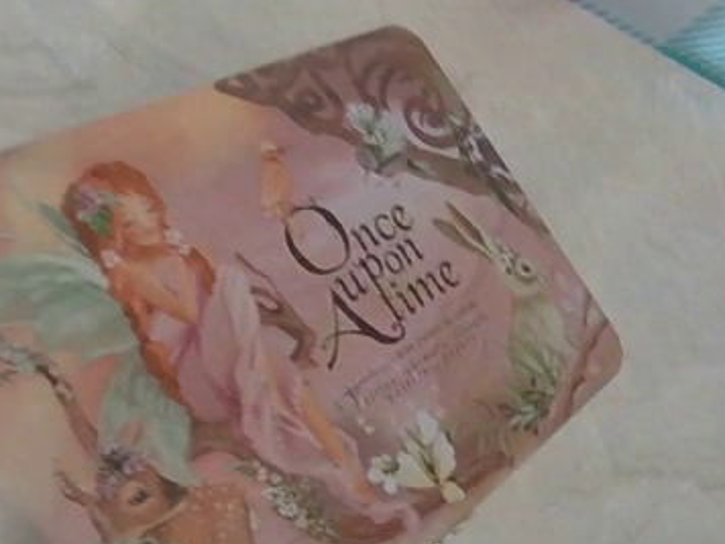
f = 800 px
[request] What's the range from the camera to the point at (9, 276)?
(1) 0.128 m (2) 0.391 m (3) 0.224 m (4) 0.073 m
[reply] 3
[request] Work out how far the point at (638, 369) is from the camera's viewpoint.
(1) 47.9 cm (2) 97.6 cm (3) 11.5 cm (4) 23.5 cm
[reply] 1
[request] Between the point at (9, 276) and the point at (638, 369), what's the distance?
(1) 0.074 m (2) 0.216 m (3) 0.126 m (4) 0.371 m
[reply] 4
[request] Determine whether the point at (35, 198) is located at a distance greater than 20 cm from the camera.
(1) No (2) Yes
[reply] 2
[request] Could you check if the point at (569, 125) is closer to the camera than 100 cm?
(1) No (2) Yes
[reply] 2
